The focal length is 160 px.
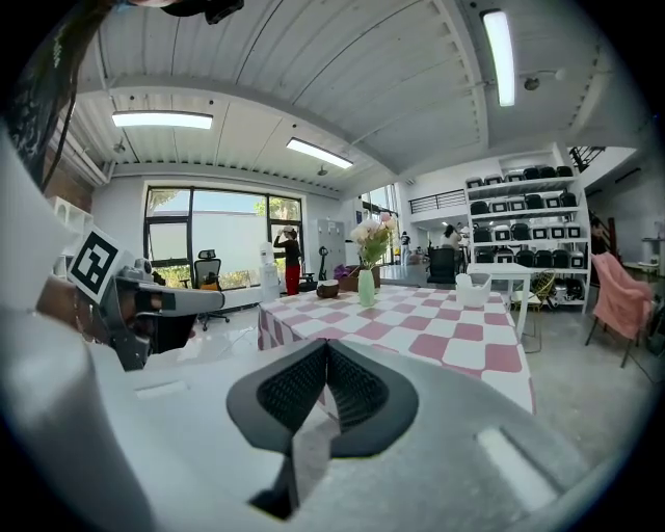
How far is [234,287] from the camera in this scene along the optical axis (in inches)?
120.72

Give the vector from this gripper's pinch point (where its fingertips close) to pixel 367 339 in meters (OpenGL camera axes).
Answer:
(0.090, -0.112, -0.205)

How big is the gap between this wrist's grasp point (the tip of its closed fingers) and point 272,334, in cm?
49.9

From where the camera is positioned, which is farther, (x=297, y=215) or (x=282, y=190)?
(x=297, y=215)

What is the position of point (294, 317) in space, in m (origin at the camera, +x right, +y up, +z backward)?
(-0.106, -0.170, -0.464)

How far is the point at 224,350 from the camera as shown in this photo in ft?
4.830

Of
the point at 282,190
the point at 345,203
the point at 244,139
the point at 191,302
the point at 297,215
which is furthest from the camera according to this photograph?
the point at 345,203

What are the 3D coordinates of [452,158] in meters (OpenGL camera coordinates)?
(2.380, 2.003, -2.221)

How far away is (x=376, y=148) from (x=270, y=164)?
2.096m

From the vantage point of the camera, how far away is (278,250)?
3.809 meters

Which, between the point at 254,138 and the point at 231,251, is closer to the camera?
the point at 254,138

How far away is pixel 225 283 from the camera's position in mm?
2951

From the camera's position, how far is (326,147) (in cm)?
243.9

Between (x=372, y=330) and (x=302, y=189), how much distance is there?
13.089ft

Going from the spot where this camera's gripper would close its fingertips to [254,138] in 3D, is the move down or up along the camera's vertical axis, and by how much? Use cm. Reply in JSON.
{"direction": "up", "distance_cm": 199.8}

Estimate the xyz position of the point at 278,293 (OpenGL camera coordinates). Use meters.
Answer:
(-1.033, -0.646, -3.140)

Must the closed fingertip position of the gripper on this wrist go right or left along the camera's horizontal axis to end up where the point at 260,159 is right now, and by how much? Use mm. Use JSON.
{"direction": "left", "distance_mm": 1299}

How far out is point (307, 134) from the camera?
6.779 ft

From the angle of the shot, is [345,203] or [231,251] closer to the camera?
[231,251]

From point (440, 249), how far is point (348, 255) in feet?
7.098

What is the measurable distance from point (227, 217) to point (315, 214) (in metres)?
2.150

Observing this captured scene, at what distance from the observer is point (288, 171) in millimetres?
3188

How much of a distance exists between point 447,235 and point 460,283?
11.186 feet

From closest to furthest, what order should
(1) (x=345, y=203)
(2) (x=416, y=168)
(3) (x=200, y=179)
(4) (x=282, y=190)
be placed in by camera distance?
1. (3) (x=200, y=179)
2. (2) (x=416, y=168)
3. (4) (x=282, y=190)
4. (1) (x=345, y=203)

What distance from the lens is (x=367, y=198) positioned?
5308 mm

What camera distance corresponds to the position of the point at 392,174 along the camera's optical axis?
306.2 cm

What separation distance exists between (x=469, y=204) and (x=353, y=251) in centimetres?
284.4
